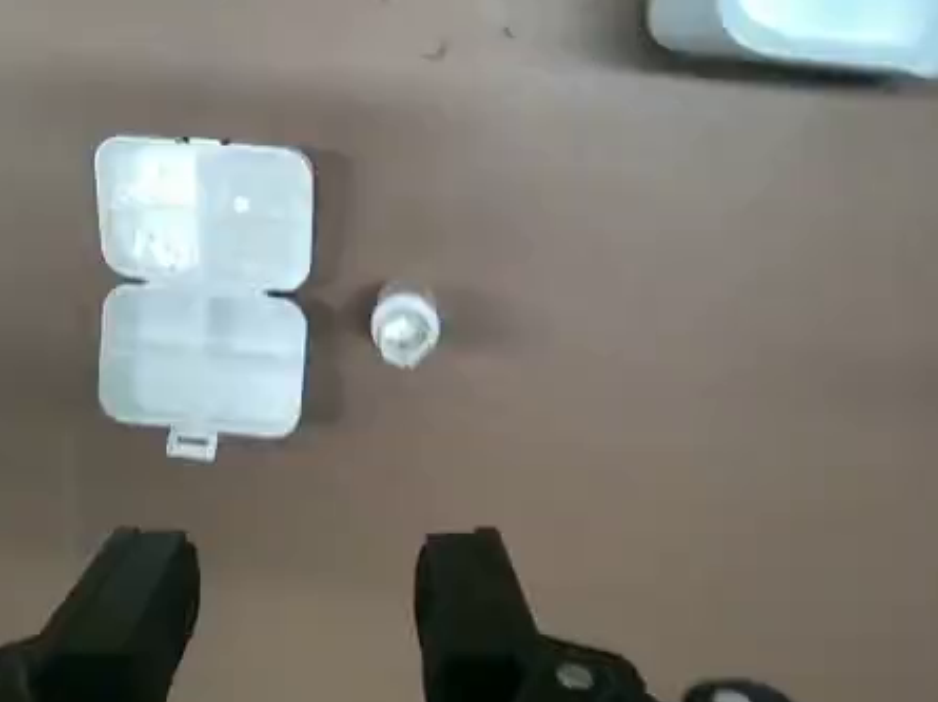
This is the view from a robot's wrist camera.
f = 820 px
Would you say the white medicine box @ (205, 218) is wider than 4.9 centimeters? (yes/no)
yes
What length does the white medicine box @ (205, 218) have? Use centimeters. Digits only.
16.5
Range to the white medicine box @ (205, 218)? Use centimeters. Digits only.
41.5
